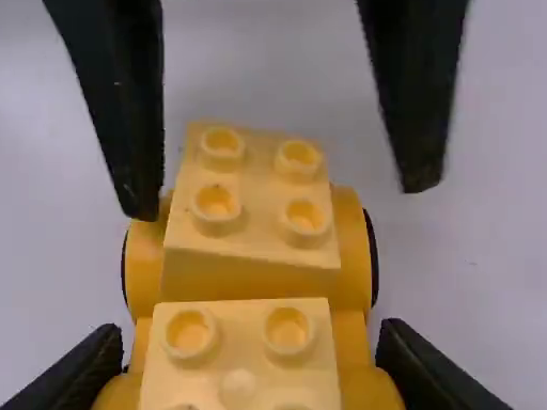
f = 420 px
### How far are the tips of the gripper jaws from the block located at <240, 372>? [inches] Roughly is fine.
1 in.

